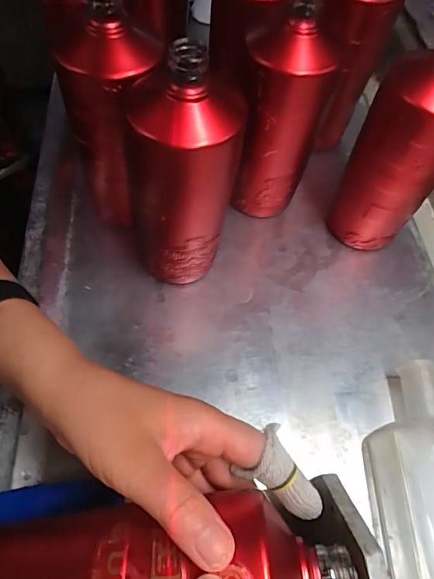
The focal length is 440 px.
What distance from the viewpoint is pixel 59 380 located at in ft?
0.760

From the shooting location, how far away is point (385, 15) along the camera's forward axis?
15.67 inches

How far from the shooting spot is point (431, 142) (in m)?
0.330

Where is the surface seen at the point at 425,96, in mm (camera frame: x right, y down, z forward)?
(157, -146, 330)

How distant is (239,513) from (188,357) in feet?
0.585

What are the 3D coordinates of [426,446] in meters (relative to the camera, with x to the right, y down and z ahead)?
(0.152, 0.113, 0.324)

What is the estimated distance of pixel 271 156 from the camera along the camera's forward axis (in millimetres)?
387

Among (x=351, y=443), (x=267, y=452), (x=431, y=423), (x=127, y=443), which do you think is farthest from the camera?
(x=351, y=443)

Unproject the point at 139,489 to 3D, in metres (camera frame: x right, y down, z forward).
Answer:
(-0.035, 0.090, 0.199)

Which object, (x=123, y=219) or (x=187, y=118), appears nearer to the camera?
(x=187, y=118)

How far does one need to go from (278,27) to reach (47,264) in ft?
0.940

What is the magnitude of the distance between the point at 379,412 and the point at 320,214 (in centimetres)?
21.8

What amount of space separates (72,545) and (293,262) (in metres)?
0.310

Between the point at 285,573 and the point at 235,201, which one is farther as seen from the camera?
the point at 235,201

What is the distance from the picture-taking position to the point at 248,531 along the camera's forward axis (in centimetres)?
21.6

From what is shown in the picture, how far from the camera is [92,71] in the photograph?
0.294 meters

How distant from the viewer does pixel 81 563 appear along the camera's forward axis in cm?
22.3

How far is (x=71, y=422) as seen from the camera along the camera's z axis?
8.57 inches

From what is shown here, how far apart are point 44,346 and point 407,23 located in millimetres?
663

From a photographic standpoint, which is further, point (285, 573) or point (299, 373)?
point (299, 373)

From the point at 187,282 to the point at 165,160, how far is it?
154 millimetres

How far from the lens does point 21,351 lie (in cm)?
24.4

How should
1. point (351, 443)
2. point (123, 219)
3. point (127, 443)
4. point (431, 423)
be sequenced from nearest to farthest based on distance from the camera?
point (127, 443), point (431, 423), point (351, 443), point (123, 219)
